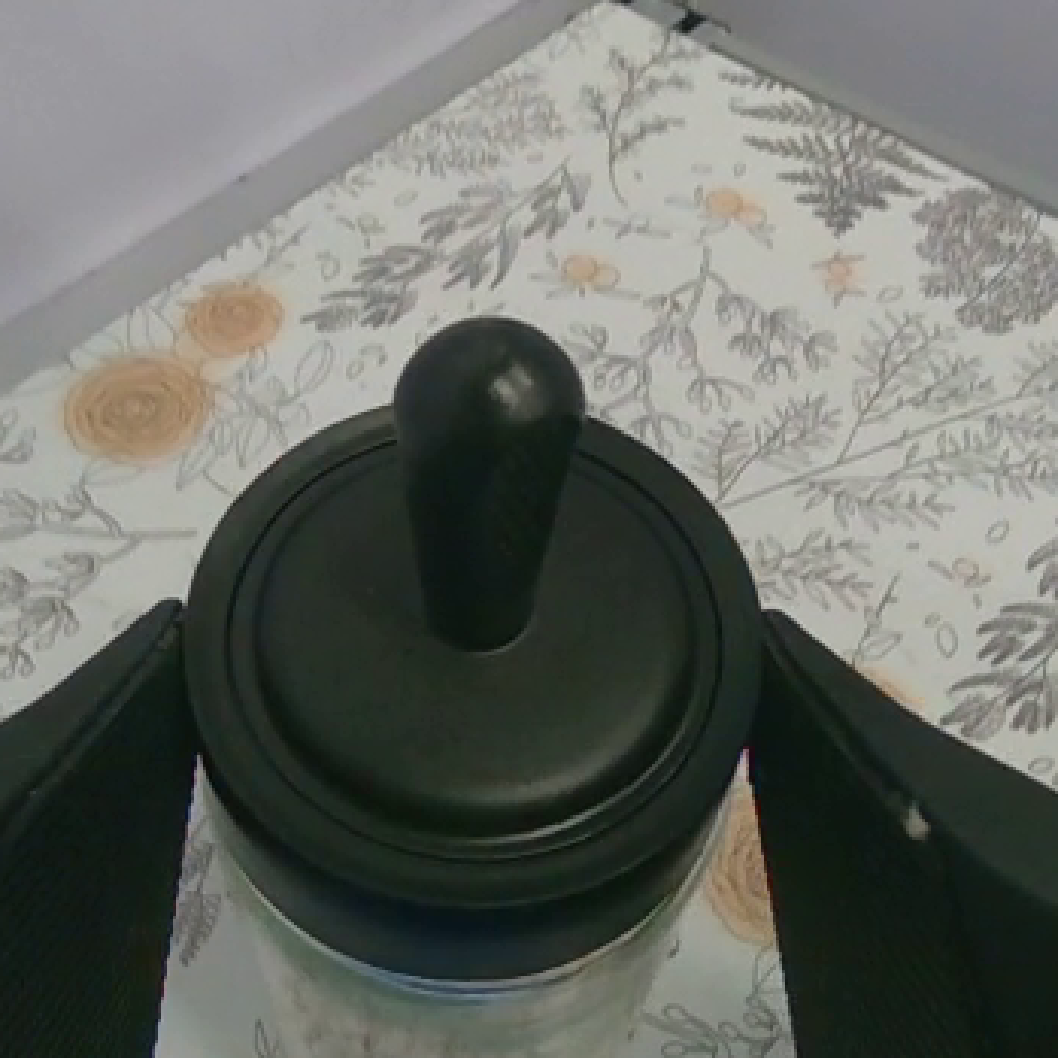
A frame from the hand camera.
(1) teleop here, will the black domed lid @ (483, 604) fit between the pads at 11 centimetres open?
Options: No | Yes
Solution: Yes
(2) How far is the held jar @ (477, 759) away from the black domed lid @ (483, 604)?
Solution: 15 millimetres.
